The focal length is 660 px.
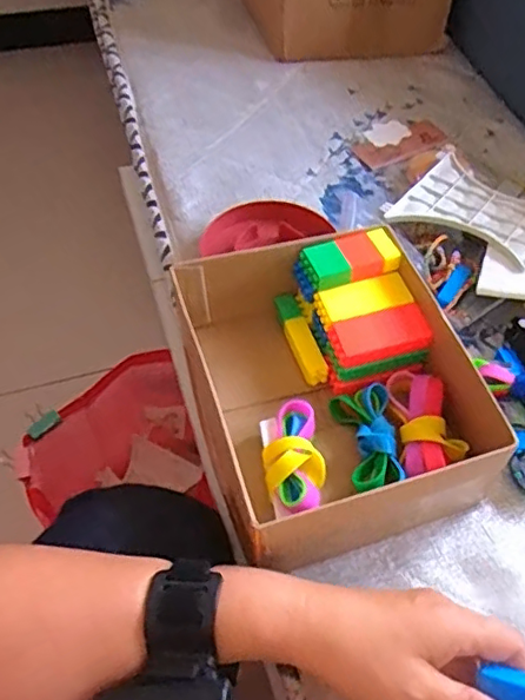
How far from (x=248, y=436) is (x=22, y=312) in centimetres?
78.2

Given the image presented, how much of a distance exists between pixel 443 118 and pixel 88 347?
0.64 meters

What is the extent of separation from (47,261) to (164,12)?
444 millimetres

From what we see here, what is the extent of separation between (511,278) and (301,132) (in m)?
0.30

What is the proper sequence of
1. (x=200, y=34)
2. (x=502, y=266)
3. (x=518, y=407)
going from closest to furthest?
1. (x=518, y=407)
2. (x=502, y=266)
3. (x=200, y=34)

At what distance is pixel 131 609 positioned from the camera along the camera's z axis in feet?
1.10

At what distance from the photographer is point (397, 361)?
47.4 cm

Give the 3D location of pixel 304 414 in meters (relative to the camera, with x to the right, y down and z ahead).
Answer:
(0.030, 0.044, 0.445)

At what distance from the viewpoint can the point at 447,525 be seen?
43.0cm

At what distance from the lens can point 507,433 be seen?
38.3 cm

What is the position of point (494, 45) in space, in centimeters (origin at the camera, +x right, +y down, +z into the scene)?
(28.3, -36.6, 79.5)

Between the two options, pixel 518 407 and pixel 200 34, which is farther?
pixel 200 34

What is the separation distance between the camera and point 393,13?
80.3 centimetres

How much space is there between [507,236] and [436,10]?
1.294ft

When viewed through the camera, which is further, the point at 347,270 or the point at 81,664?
the point at 347,270

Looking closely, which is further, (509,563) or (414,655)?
(509,563)

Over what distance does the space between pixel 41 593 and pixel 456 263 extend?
414 millimetres

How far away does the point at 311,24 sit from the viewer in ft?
2.63

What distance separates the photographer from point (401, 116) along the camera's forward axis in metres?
0.75

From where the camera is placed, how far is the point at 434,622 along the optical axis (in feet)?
1.06

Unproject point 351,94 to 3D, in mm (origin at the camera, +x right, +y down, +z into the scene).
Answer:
(106, -291, 771)

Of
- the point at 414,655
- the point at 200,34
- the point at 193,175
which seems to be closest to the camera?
the point at 414,655

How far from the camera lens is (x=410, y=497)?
379mm
